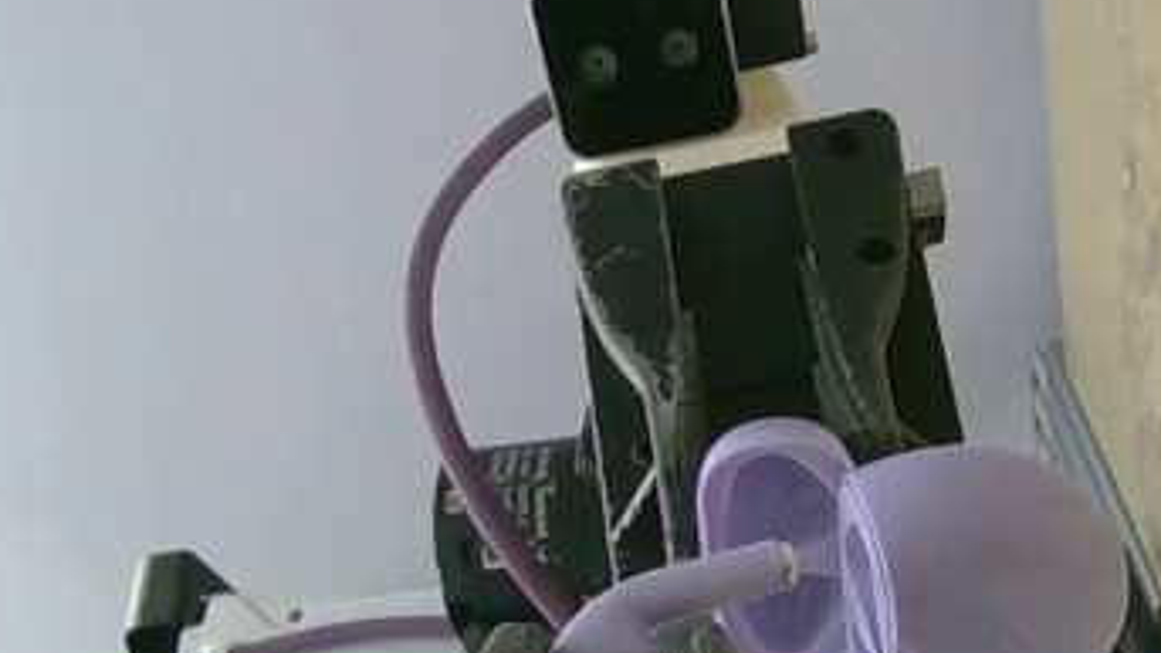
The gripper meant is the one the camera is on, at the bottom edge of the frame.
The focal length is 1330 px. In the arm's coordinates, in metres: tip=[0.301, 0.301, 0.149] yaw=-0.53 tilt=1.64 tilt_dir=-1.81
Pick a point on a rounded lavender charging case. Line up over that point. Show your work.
Rounded lavender charging case: pixel (959, 570)
Spot straight below the gripper: (624, 645)
Gap right in the picture ~ 0.007 m
Gap up in the picture ~ -0.008 m (measured in the arm's xy plane; from this camera angle, the point appears above the landing spot)
Picture right, in the arm's axes = (cos(yaw), sin(yaw)) = (cos(-0.53), sin(-0.53)) = (0.863, -0.506)
Picture up, in the arm's axes = (-sin(yaw), cos(yaw)) = (0.506, 0.863)
Move = gap right * picture right + gap up * picture up = 0.007 * (0.863, -0.506) + (-0.008) * (0.506, 0.863) = (0.002, -0.010) m
New position = tip + move = (0.301, 0.301) + (0.002, -0.010) = (0.303, 0.291) m
Distance to move = sqrt(0.002**2 + (-0.010)**2) = 0.010 m
Lined up to begin with (within 0.02 m)? 0.010 < 0.02, so yes
